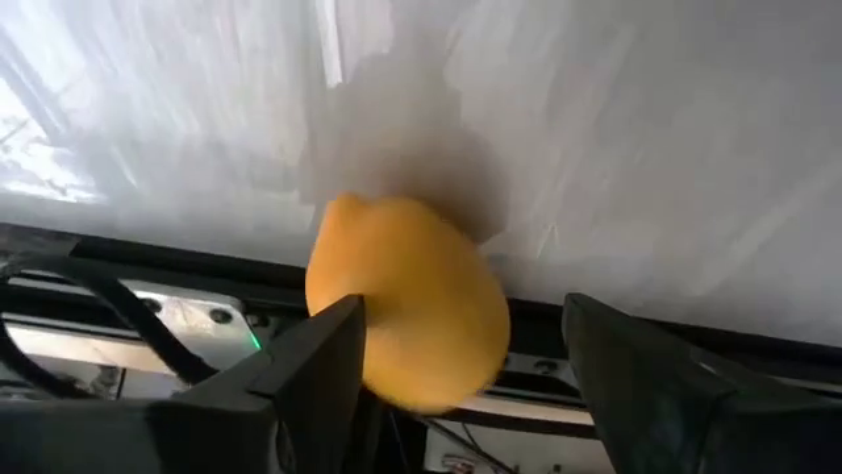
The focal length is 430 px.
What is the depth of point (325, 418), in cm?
7.7
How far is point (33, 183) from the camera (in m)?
0.159
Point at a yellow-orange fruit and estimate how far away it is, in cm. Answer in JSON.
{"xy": [409, 303], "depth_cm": 11.5}
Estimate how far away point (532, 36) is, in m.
0.100
